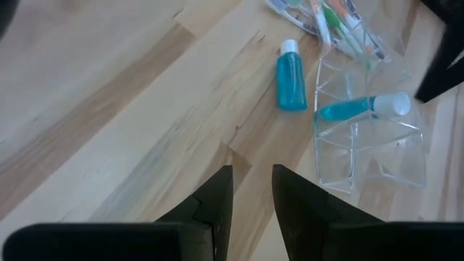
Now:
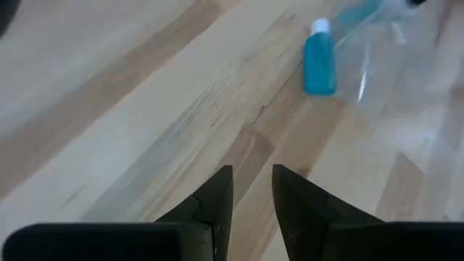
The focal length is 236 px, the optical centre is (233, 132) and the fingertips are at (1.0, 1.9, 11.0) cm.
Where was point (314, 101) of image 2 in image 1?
[287, 117]
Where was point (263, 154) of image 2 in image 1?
[242, 170]
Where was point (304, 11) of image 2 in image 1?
[273, 33]
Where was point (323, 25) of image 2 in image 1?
[292, 45]
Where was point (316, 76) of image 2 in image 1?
[287, 93]
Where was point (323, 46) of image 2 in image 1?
[293, 65]
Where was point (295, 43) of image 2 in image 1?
[266, 63]
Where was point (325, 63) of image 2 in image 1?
[295, 81]
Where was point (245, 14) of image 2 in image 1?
[217, 40]
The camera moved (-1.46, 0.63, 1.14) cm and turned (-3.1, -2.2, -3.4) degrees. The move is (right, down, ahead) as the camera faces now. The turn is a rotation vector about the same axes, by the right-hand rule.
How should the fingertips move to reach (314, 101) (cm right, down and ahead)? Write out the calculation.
Match in image 1: (287, 117)
Lens distortion: small
Without the rotation = (287, 117) rotated by (3.1, 2.2, 3.4) degrees = (298, 107)
Disparity in x = 298 - 314 = -16 px
Pixels from centre = 298 - 233 = 65 px
Depth = (focal length * move right - pixels from centre * move ahead) / disparity = (236 * (-1.46) - 65 * 1.14) / (-16) = (-344.56 - 74.1) / (-16) = -418.66 / (-16) = 26.2 cm
Right of the camera = (x - centre x) * depth / focal length = (314 - 233) * 26.2 / 236 = 9.0 cm
Down from the camera = (y - centre y) * depth / focal length = (101 - 132) * 26.2 / 236 = -3.4 cm
Offset = (right, down, depth) - fingertips = (9.0, -3.4, 26.2) - (1.0, 1.9, 11.0) = (8.0, -5.3, 15.2) cm
Between the fingers? no
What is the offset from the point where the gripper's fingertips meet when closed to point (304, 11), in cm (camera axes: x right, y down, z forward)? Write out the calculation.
Match in image 1: (273, 33)
Lens distortion: small
Without the rotation = (273, 33) rotated by (3.1, 2.2, 3.4) degrees = (290, 20)
Disparity in x = 290 - 304 = -14 px
Pixels from centre = 290 - 233 = 57 px
Depth = (focal length * move right - pixels from centre * move ahead) / disparity = (236 * (-1.46) - 57 * 1.14) / (-14) = (-344.56 - 64.98) / (-14) = -409.54 / (-14) = 29.3 cm
Right of the camera: about 8.9 cm
Down from the camera: about -15.2 cm
Offset = (right, down, depth) - fingertips = (8.9, -15.2, 29.3) - (1.0, 1.9, 11.0) = (7.9, -17.1, 18.3) cm
Between the fingers? no
